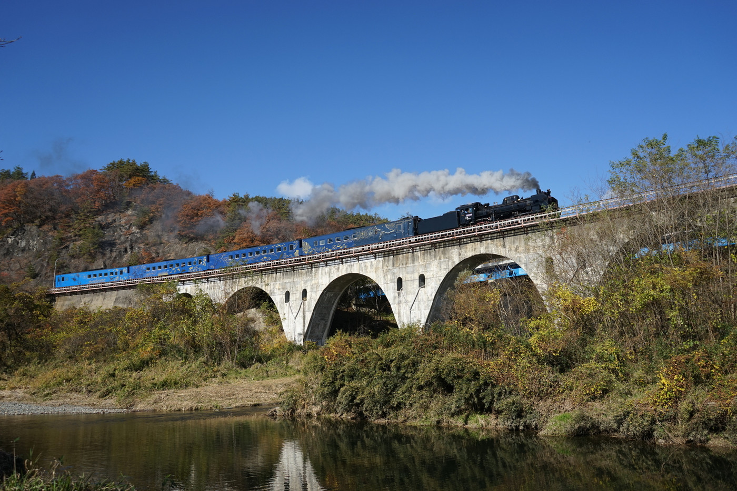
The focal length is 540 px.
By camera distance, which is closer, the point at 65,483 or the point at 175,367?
the point at 65,483

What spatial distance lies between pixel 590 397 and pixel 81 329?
1276 inches

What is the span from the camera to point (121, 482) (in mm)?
11008

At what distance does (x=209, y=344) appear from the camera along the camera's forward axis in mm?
32094

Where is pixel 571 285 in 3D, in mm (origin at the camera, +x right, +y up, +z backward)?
(7486, -1466, -20094)

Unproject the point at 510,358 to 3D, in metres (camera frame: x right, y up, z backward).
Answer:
(4.57, -3.66, -17.56)

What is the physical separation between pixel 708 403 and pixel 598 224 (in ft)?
29.1

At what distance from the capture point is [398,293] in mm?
33531

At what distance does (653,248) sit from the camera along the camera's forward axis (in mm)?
18531

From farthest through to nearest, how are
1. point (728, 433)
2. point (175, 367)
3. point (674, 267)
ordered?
point (175, 367) > point (674, 267) > point (728, 433)

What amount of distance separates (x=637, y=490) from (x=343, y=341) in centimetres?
1344

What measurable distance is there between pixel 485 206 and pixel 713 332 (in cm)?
1730

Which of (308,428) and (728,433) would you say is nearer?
(728,433)

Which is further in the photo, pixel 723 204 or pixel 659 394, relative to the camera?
pixel 723 204

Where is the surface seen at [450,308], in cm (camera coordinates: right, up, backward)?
(466, -359, -3080)

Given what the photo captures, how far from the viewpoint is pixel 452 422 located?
17.5 metres

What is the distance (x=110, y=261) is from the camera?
6988 cm

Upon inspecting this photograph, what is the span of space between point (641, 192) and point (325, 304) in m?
24.1

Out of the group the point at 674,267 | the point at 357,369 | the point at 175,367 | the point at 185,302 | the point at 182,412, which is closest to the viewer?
the point at 674,267

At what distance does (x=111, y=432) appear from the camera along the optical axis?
18609mm

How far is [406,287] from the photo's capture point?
3306 centimetres

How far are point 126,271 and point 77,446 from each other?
38684mm

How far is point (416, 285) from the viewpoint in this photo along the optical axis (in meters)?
32.5
